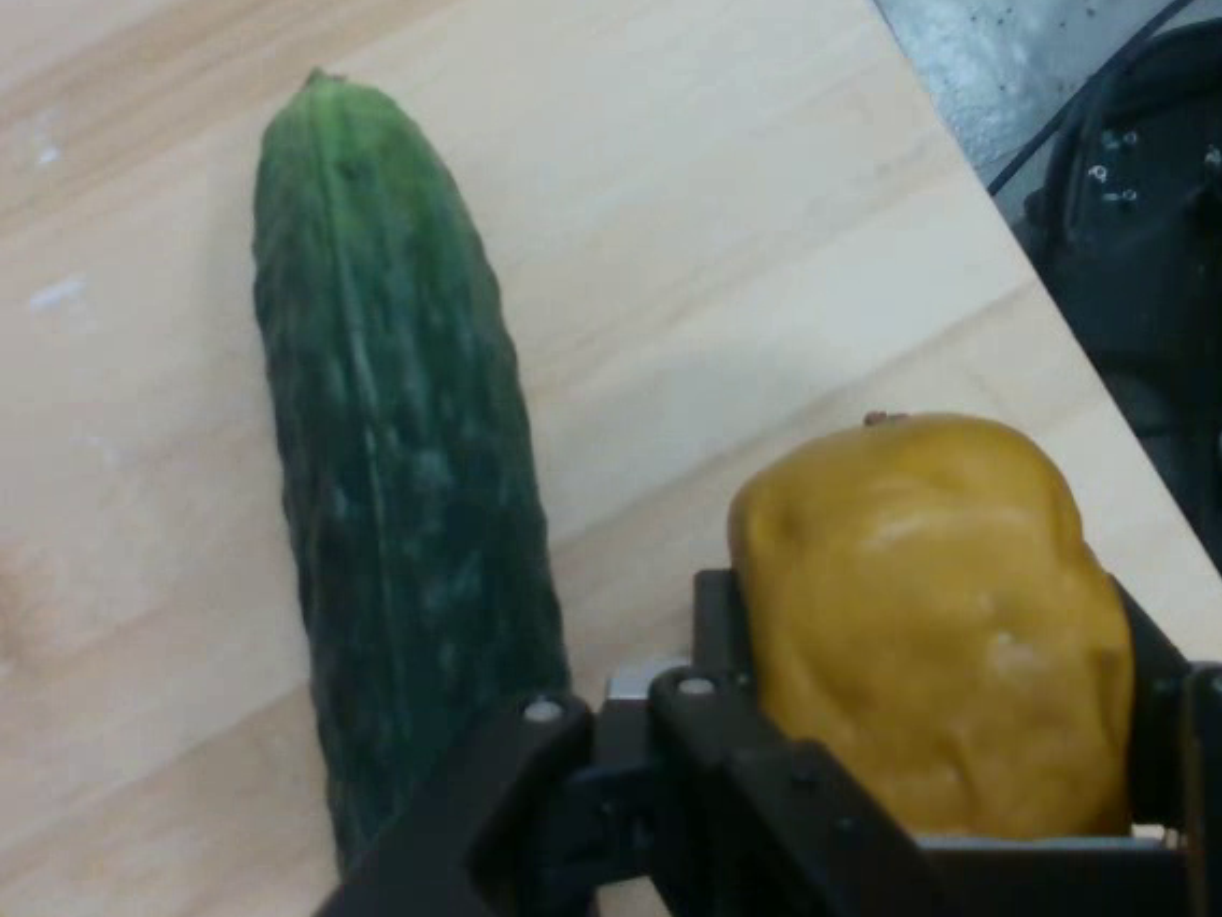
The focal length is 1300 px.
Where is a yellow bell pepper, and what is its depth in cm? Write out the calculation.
Position in the image: (936, 621)
Endpoints: (747, 626), (1154, 626)
Apparent span = 1154 - 747 = 407 px
True span ≈ 4.8 cm
Distance from the camera = focal length · true span / apparent span = 1300 · 4.8 / 407 = 15.3 cm
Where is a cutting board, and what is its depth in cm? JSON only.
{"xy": [711, 168], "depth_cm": 24.1}
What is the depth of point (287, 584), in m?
0.23
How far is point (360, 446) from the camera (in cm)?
18.7
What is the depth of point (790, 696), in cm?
14.7
